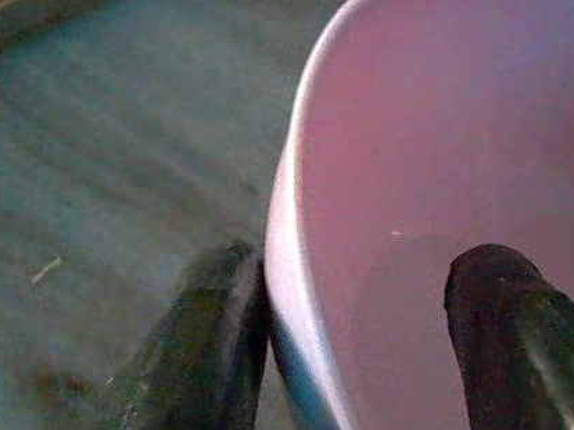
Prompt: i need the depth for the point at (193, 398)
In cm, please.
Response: around 6.0 cm

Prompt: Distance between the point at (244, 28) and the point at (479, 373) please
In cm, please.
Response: around 19.8 cm

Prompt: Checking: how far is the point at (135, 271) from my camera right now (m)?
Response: around 0.174 m

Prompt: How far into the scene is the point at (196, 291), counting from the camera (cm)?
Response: around 7.7 cm

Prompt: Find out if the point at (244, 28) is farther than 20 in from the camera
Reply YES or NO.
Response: NO

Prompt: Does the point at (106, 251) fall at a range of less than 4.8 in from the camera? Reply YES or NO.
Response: NO

